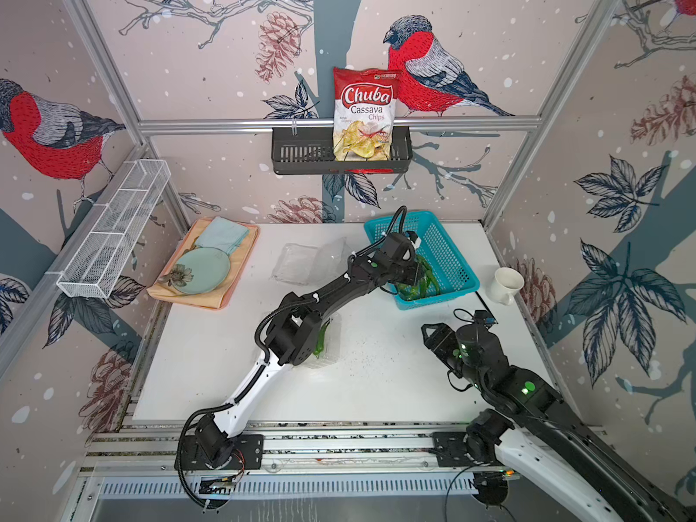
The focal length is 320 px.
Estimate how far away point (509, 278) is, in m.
0.962
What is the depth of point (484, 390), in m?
0.557
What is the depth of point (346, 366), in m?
0.877
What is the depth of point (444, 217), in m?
1.253
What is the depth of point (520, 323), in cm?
96.7
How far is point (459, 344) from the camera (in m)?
0.588
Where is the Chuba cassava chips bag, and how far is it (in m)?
(363, 128), 0.874 m
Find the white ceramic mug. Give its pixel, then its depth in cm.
(506, 281), 96.4 cm
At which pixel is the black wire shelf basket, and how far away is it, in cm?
(294, 153), 94.9 cm
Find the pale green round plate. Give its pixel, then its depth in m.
(209, 267), 1.086 m
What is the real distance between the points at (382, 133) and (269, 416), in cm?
80.7
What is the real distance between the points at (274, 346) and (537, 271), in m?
0.865
